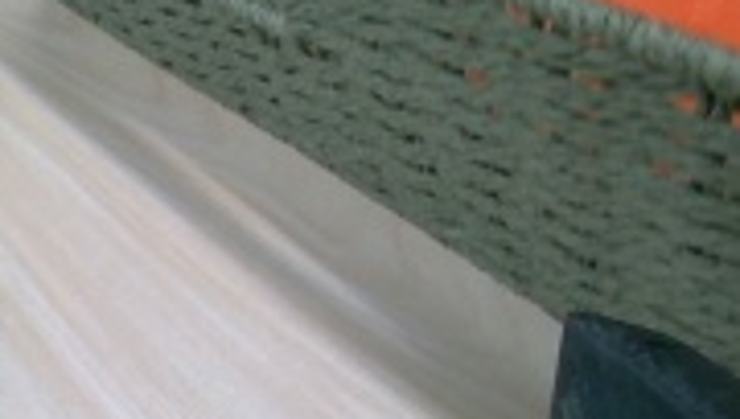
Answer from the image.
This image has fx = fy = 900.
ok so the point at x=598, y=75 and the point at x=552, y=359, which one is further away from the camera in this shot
point at x=552, y=359
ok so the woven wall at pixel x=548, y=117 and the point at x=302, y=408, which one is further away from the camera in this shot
point at x=302, y=408
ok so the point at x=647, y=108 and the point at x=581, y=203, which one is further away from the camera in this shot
point at x=581, y=203
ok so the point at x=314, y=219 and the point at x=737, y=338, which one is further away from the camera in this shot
point at x=314, y=219
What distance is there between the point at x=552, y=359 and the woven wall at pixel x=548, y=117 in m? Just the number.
0.092
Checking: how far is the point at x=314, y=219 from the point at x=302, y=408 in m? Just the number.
0.067
